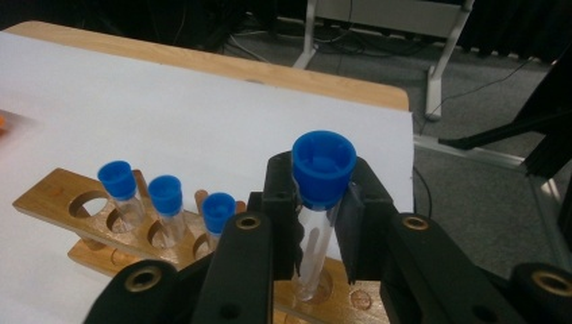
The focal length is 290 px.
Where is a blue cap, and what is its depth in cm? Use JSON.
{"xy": [324, 157], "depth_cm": 8.8}
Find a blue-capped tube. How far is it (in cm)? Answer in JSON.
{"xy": [116, 177], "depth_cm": 15.8}
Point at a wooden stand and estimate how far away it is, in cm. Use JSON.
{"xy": [89, 253], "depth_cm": 23.6}
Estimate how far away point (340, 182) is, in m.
0.08
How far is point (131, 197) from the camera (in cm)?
16.4
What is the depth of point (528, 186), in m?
1.15
